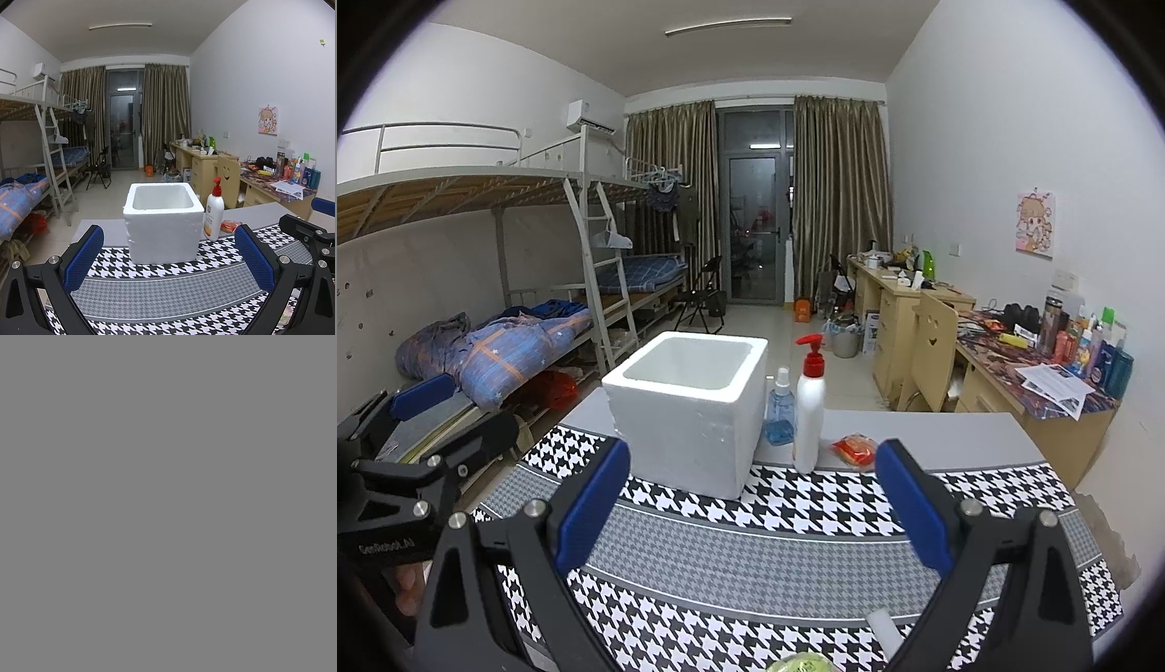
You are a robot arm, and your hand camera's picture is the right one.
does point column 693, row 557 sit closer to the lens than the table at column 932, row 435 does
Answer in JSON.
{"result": true}
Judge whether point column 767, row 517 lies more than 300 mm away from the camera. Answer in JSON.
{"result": true}
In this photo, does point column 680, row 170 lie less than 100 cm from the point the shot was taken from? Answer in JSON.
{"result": false}
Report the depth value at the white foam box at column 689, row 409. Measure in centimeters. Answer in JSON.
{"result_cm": 33.4}
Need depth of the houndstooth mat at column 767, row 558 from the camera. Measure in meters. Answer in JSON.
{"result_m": 0.301}
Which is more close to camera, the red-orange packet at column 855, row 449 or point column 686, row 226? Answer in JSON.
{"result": "red-orange packet at column 855, row 449"}
